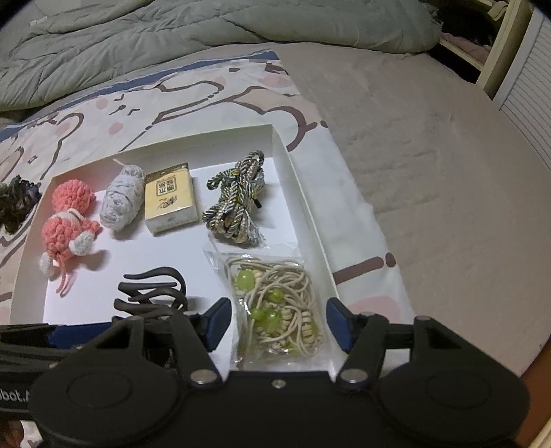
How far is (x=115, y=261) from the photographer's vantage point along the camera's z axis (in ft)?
0.77

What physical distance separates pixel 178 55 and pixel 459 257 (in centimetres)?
79.1

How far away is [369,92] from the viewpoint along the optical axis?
46.1 centimetres

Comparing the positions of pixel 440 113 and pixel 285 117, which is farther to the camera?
pixel 440 113

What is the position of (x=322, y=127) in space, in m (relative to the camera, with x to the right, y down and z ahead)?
(0.055, -0.150, 0.317)

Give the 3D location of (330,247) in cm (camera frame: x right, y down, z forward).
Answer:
(4.6, 0.8, 23.9)

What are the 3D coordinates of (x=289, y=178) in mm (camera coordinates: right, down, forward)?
(8, -62, 257)

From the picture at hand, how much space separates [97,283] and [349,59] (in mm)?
745

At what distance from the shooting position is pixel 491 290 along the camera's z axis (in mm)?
249

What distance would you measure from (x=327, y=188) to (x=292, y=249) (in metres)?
0.08

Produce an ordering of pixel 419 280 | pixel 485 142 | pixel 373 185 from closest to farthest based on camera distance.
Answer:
pixel 419 280, pixel 373 185, pixel 485 142

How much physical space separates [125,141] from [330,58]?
54.4 centimetres

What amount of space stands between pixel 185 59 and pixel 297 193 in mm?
583

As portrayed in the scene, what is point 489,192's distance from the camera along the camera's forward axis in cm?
34.2

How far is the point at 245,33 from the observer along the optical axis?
0.56 m

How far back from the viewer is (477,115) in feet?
1.56

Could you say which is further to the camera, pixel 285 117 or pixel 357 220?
pixel 285 117

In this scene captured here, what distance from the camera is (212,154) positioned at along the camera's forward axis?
0.974 feet

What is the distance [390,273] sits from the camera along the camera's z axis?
218mm

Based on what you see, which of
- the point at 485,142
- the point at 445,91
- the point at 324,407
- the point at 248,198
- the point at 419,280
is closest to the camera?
the point at 324,407

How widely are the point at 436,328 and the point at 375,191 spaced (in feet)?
0.91

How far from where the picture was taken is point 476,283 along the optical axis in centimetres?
25.5

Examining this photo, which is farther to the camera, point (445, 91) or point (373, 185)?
point (445, 91)
